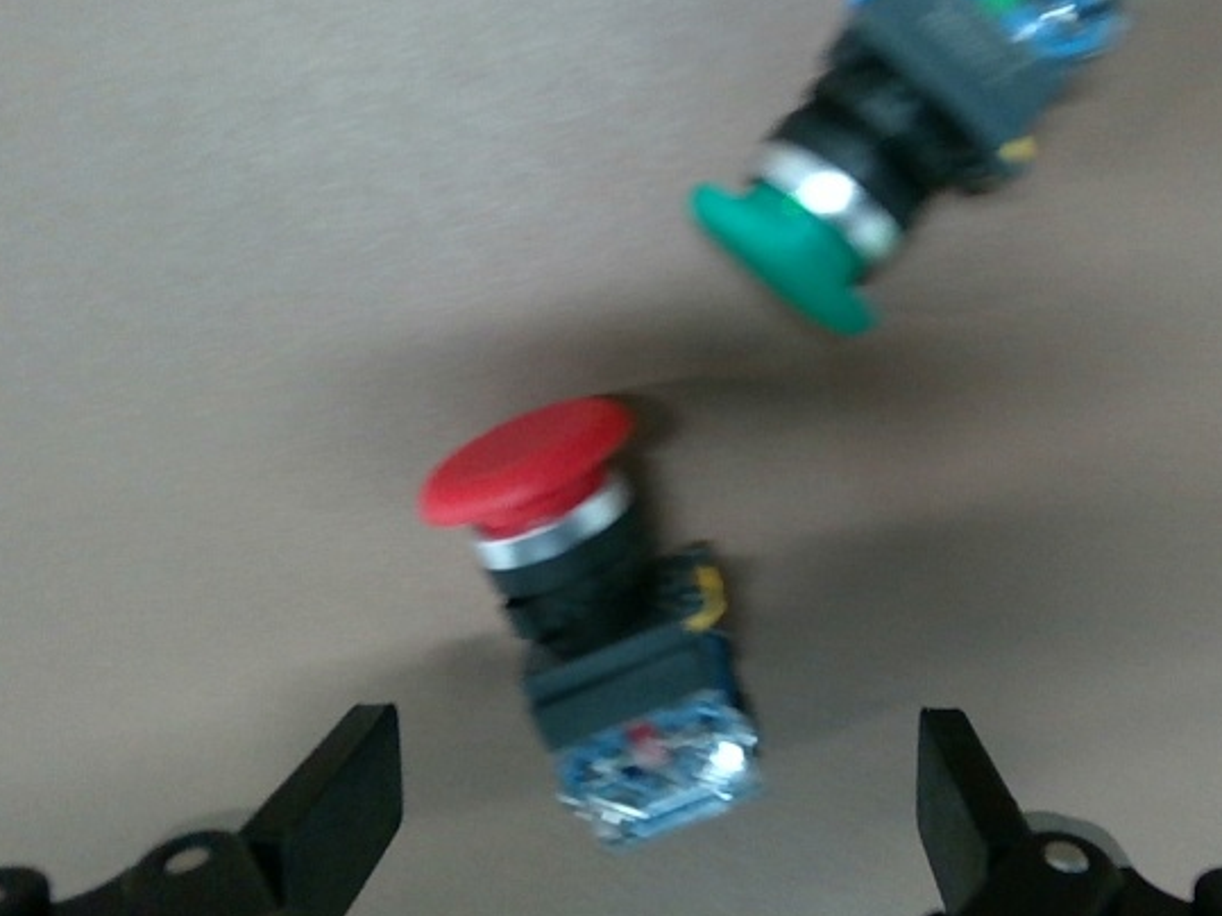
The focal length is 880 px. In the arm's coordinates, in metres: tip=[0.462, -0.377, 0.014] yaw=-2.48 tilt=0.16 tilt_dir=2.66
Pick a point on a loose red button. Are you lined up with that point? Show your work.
Loose red button: pixel (583, 611)
Where the gripper would land: (661, 727)
Gap right in the image ≈ -0.013 m
Gap up in the image ≈ 0.026 m
Image right, in the arm's axes = (cos(yaw), sin(yaw)) = (cos(-2.48), sin(-2.48)) = (-0.789, -0.614)
Image up, in the arm's axes = (-sin(yaw), cos(yaw)) = (0.614, -0.789)
Move = gap right · image right + gap up · image up = -0.013 · (-0.789, -0.614) + 0.026 · (0.614, -0.789) = (0.026, -0.013) m
Target = tip + move = (0.462, -0.377) + (0.026, -0.013) = (0.488, -0.390) m
Distance to move = √(0.026² + (-0.013)²) = 0.029 m
Lined up (within 0.02 m)? 0.029 ≥ 0.02, so no
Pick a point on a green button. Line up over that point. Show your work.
Green button: pixel (914, 94)
Where the gripper would land: (661, 727)
Gap right in the image ≈ 0.042 m
Gap up in the image ≈ 0.112 m
Image right, in the arm's axes = (cos(yaw), sin(yaw)) = (cos(-2.48), sin(-2.48)) = (-0.789, -0.614)
Image up, in the arm's axes = (-sin(yaw), cos(yaw)) = (0.614, -0.789)
Move = gap right · image right + gap up · image up = 0.042 · (-0.789, -0.614) + 0.112 · (0.614, -0.789) = (0.036, -0.114) m
Target = tip + move = (0.462, -0.377) + (0.036, -0.114) = (0.498, -0.491) m
Distance to move = √(0.036² + (-0.114)²) = 0.120 m
Already lined up (within 0.02 m)? 0.120 ≥ 0.02, so no
